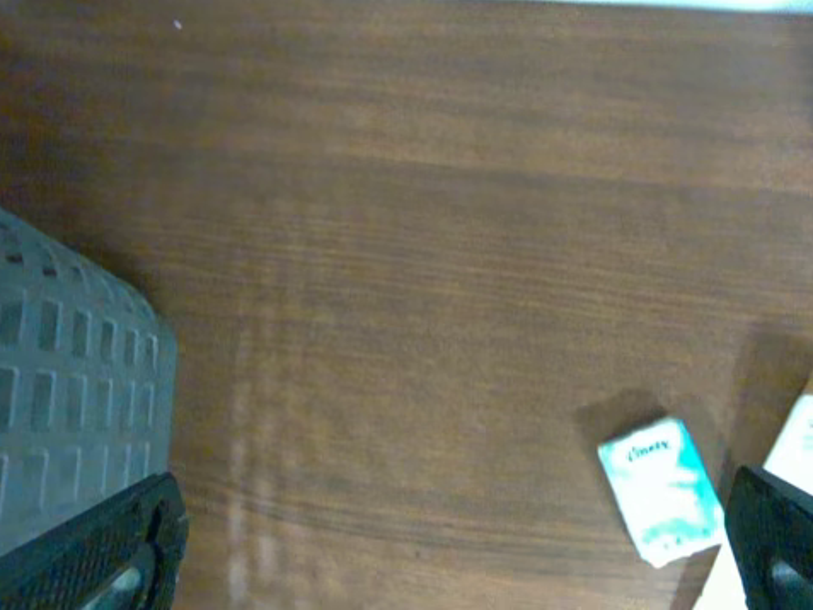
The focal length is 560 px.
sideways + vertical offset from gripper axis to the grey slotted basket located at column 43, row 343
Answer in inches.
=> It's 7.7 in to the left and 2.3 in down in the gripper's frame.
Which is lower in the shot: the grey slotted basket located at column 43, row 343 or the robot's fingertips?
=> The robot's fingertips are lower in the shot.
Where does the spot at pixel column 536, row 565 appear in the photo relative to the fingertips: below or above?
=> In the photo, the spot at pixel column 536, row 565 is below the fingertips.
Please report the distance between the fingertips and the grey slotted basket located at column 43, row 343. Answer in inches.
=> 10.1 in, roughly.
